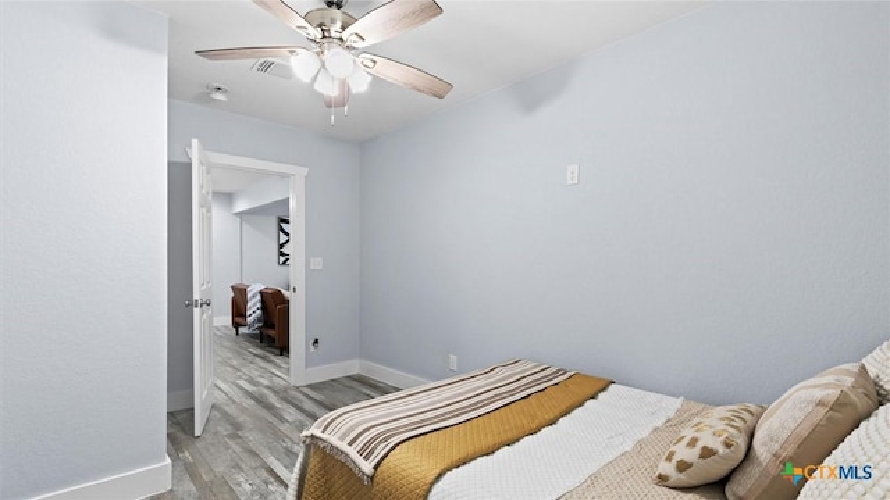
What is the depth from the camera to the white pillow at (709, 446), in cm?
125.0
